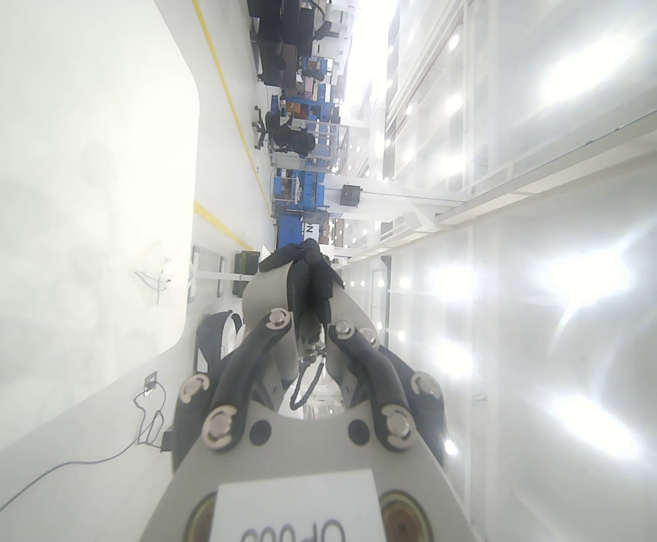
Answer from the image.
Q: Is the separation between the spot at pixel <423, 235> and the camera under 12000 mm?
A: yes
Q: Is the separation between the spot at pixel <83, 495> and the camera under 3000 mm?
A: yes
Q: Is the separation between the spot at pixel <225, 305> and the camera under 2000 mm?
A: no
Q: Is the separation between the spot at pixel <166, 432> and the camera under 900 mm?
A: no
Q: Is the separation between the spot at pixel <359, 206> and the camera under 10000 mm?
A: yes
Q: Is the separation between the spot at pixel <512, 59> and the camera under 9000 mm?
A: yes
